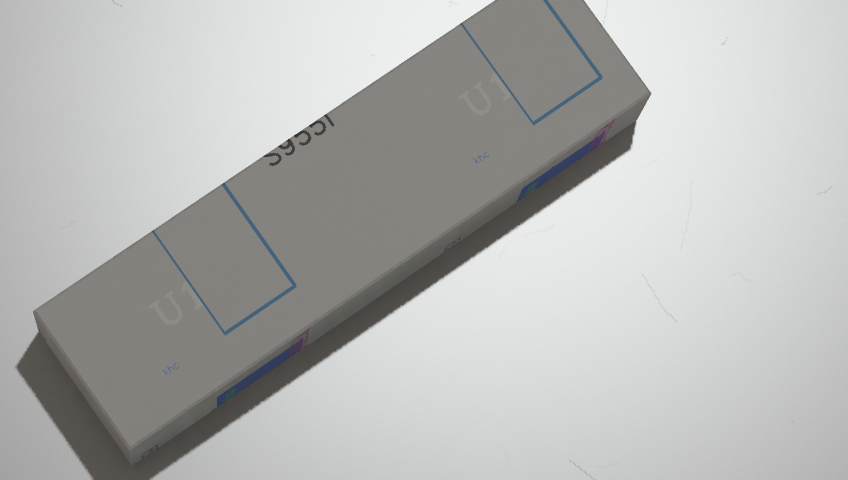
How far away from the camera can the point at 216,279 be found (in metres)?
1.001

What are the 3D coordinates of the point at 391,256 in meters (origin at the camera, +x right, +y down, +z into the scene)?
(-0.009, 0.005, 1.005)

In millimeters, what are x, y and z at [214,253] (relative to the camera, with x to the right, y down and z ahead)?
(-61, 4, 1002)

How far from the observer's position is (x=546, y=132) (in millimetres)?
1015

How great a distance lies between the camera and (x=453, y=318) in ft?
3.412

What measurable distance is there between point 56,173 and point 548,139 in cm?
15.0

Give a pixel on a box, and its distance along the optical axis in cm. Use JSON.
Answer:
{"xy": [338, 215], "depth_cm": 100.6}

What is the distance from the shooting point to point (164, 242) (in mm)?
1002

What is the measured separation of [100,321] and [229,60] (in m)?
0.101

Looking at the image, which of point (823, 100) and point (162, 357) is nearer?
point (162, 357)

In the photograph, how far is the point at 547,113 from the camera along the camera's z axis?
1016mm

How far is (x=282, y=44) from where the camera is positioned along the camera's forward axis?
3.453 ft

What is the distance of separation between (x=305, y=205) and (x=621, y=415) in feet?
0.384

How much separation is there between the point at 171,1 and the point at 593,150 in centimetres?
13.6

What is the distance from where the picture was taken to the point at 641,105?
3.379 feet

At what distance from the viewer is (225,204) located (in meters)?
1.005
